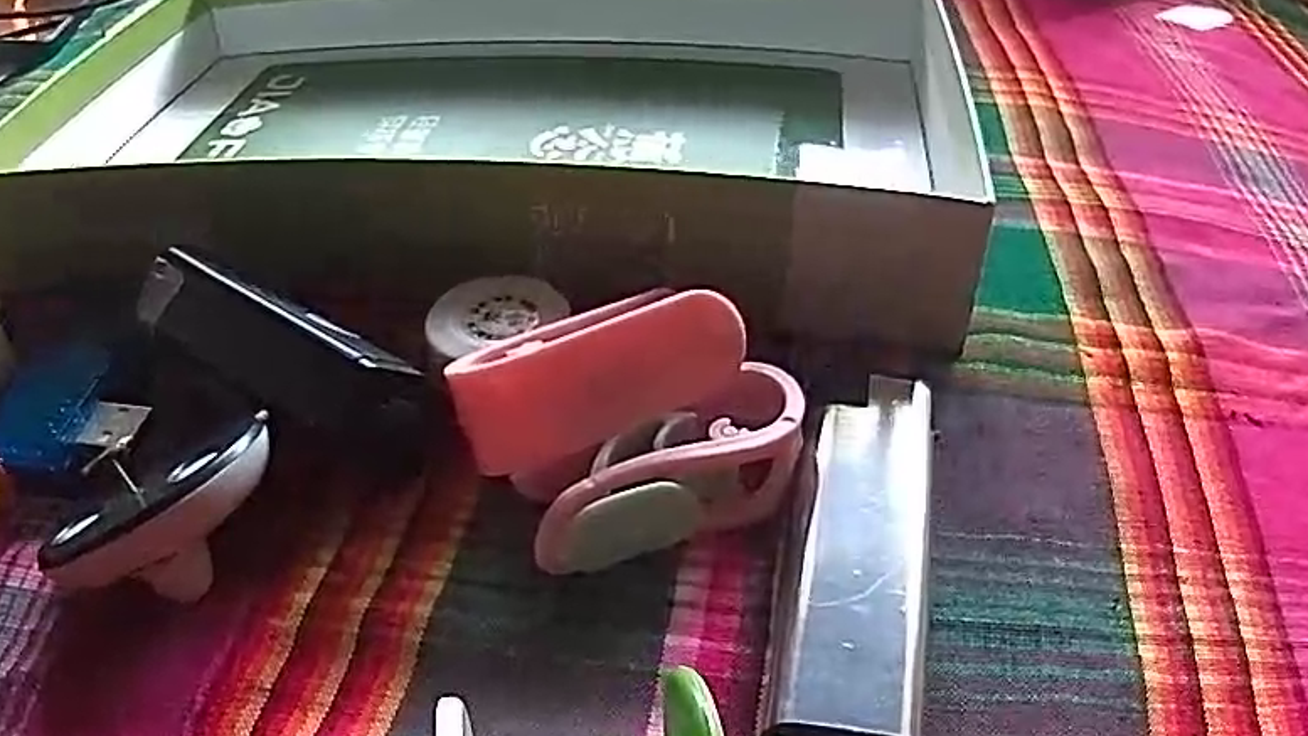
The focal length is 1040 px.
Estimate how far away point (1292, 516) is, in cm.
16.2
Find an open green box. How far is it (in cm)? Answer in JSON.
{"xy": [465, 223], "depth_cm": 19.7}
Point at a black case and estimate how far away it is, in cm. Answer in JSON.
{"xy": [283, 342], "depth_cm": 17.1}
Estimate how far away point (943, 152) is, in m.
0.23
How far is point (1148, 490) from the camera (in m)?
0.17
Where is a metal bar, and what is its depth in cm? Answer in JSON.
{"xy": [852, 561], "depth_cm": 15.1}
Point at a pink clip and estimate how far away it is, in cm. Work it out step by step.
Position in the image: (593, 378)
Edges: (461, 431), (745, 326)
Size in pixels = √((745 - 461)² + (431 - 326)²) = 303 px
Physical size ≈ 5.0 cm
Depth = focal length × physical size / size in pixels = 1040 × 5.0 / 303 = 17.2 cm
